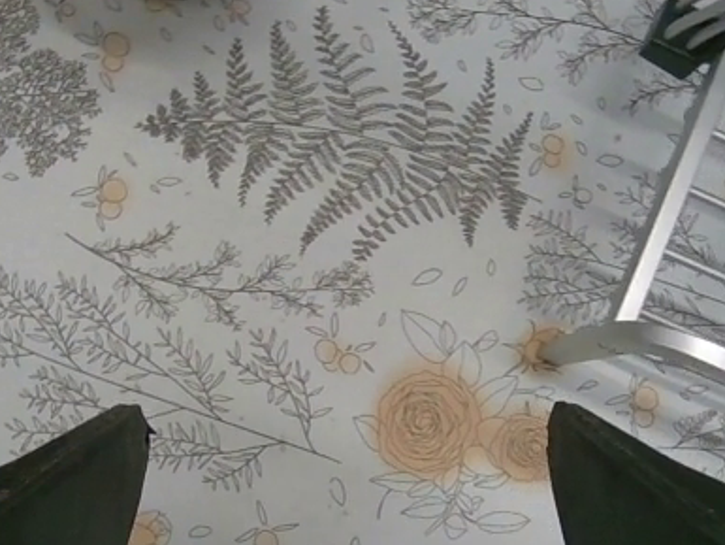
measured depth of the point at (8, 398) (millimeters)	279
camera-to-point at (270, 31) distance (millimeters)	307
depth to the point at (27, 170) (millimeters)	293
the point at (464, 445) z distance from camera (millimeters)	286
the point at (51, 181) observed depth (millimeters)	292
